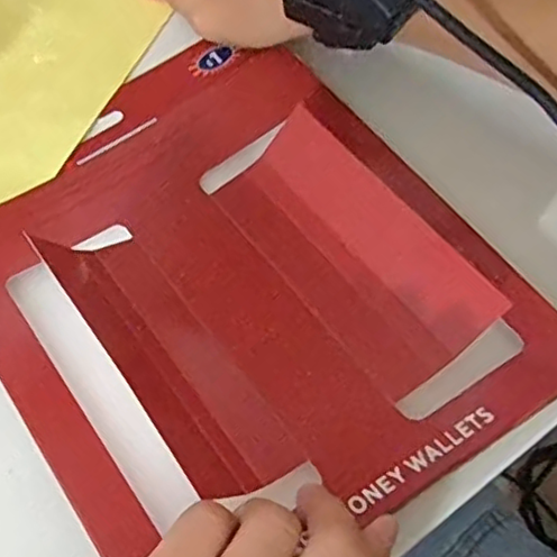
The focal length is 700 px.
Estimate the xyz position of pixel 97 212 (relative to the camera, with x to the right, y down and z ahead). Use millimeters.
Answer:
(-82, -29, 313)

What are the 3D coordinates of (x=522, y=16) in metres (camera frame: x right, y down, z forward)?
(0.092, -0.100, 0.290)

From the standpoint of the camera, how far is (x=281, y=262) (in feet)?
0.982

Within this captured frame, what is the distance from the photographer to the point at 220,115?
0.343m

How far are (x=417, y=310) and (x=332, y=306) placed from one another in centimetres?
3.3

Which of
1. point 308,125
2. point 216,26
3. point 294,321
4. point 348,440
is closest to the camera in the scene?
point 348,440

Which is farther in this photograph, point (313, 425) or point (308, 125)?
point (308, 125)

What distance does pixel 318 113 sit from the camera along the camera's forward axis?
1.039 feet

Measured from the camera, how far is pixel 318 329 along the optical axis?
284 millimetres

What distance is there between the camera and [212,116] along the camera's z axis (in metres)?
0.344

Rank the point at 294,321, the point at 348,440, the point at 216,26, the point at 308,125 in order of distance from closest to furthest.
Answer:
1. the point at 348,440
2. the point at 294,321
3. the point at 308,125
4. the point at 216,26

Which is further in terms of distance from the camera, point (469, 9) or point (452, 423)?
point (469, 9)

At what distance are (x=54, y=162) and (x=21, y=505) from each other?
15.9 centimetres

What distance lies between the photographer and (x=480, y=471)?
0.266 metres

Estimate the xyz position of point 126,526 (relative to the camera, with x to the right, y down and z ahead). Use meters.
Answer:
(-0.052, 0.085, 0.230)

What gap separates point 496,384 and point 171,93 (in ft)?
0.671

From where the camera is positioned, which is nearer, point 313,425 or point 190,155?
point 313,425

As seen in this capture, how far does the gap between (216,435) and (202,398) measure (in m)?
0.016

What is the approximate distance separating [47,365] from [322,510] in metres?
0.122

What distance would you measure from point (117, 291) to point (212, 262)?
0.044 m

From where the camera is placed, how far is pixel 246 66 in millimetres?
356

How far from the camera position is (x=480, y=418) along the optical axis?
0.861 feet

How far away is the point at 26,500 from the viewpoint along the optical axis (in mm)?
254
